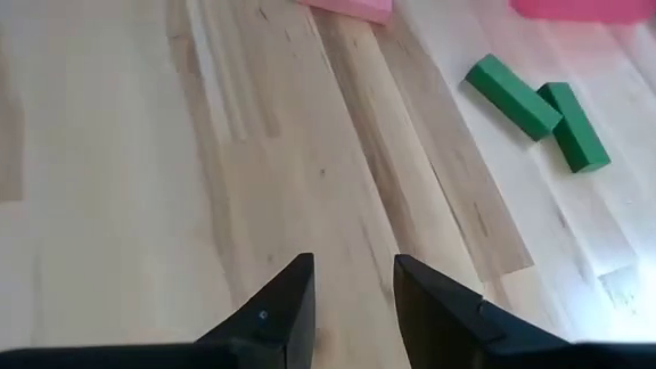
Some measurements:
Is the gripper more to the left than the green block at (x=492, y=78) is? Yes.
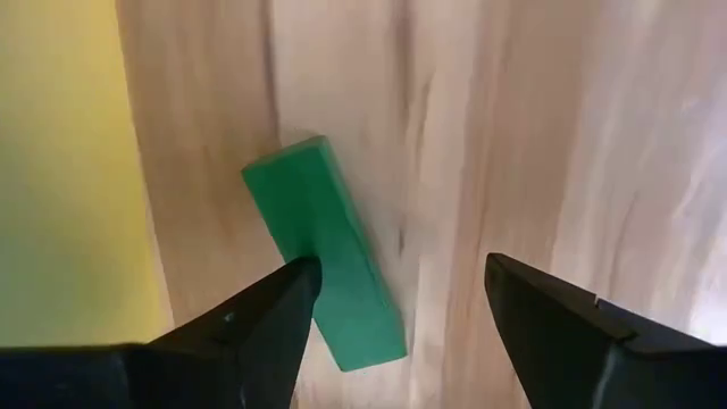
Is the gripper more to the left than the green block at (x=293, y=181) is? No.
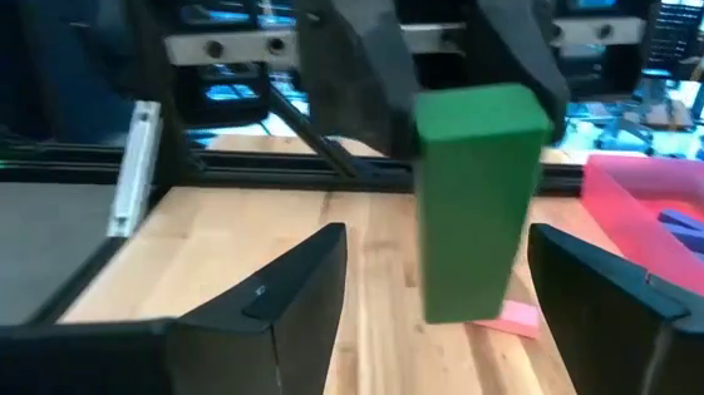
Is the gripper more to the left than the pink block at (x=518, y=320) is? Yes.
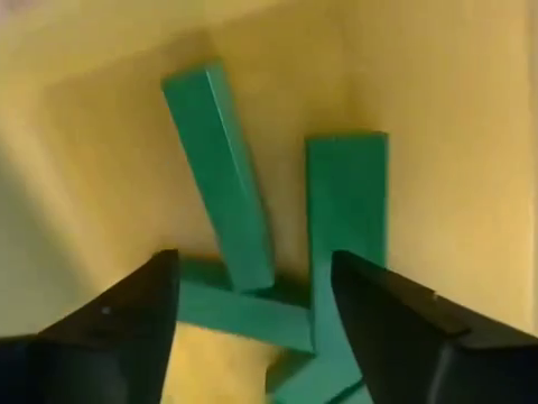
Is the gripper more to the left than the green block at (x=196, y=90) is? No.
